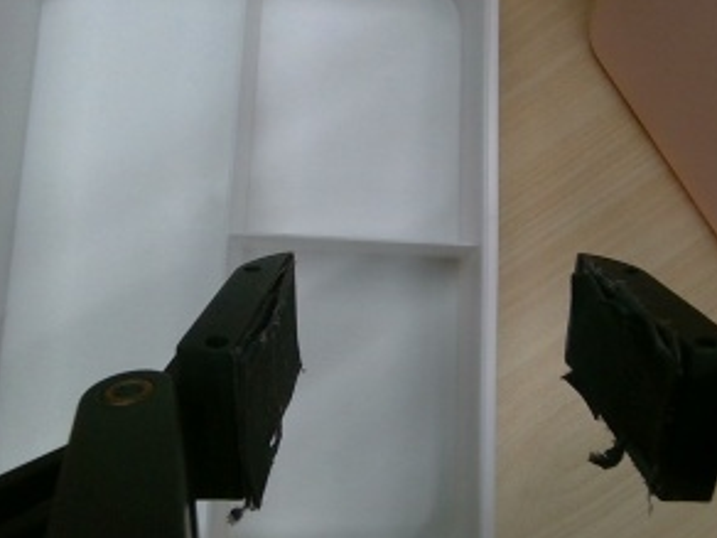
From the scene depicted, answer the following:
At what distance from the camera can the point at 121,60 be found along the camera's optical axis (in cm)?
18.7

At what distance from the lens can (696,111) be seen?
15.7 cm

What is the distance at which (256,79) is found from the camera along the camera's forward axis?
188mm

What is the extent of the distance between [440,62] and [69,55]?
0.128 m

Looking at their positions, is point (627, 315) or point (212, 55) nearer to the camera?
point (627, 315)

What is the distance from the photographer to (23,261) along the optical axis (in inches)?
7.05

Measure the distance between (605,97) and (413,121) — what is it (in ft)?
0.238

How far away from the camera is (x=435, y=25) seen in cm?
19.2

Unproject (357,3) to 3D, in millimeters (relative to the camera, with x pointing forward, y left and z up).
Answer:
(192, 0, 96)

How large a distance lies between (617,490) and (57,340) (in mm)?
191

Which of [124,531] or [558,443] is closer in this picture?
[124,531]

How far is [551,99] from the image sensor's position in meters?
0.190

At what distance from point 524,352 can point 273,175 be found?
0.105 metres

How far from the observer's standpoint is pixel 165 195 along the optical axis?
18.2cm

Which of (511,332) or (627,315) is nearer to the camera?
(627,315)

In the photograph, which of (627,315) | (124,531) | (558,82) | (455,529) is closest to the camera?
(124,531)

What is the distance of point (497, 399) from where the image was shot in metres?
0.178

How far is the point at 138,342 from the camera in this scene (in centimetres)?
17.7

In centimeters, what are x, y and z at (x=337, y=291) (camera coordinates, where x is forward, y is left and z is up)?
(18.0, 0.7, -0.7)

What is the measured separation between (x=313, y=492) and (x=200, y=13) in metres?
0.168

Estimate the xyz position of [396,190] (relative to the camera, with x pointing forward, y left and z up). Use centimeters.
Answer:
(18.5, -1.3, 2.7)

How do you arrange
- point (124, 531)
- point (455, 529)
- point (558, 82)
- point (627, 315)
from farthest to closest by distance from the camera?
point (558, 82)
point (455, 529)
point (627, 315)
point (124, 531)

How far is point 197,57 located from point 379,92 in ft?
0.210
